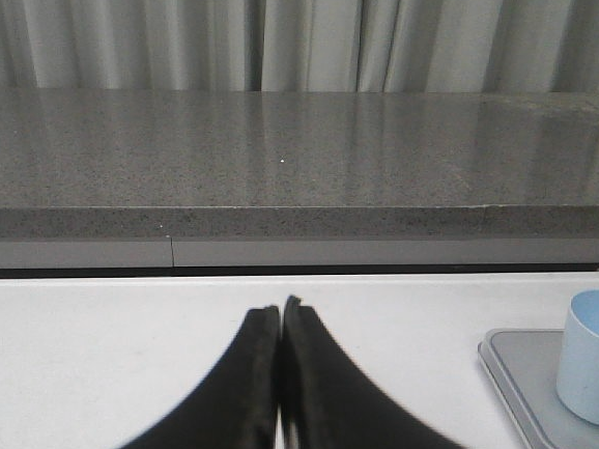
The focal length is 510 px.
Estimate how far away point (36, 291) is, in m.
0.59
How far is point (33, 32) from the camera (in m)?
1.07
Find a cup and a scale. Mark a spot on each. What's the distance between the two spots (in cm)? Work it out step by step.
Cup: at (583, 372), depth ~ 37.6 cm
Scale: at (570, 448), depth ~ 36.7 cm
Gap in the image plane ~ 5.4 cm
Depth gap = 37.6 - 36.7 = 0.9 cm
Distance = sqrt(gap in the image plane**2 + depth gap**2) = sqrt(5.4**2 + 0.9**2) = 5.5 cm
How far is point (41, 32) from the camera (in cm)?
108.3
